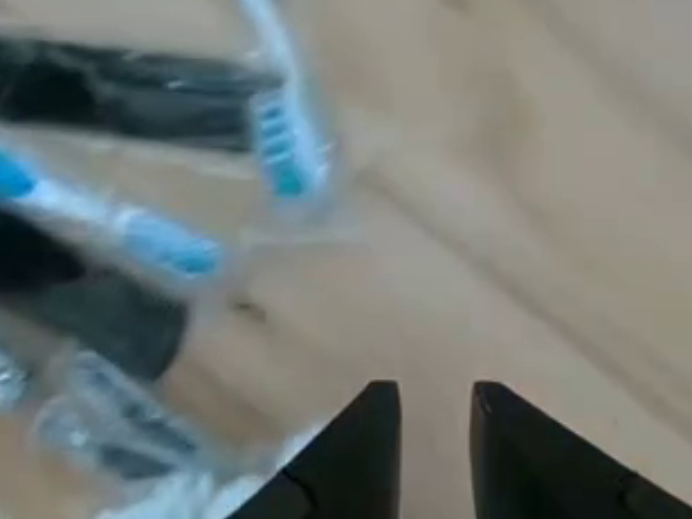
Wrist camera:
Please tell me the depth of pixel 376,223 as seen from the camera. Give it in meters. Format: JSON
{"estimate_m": 0.229}
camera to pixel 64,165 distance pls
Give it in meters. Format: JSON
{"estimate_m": 0.245}
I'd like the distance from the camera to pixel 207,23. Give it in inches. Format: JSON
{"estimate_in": 9.7}
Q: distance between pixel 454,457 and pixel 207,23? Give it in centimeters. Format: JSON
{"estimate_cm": 16.1}
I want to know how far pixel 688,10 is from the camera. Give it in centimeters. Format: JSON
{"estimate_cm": 22.3}
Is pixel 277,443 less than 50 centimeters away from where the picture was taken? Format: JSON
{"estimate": true}
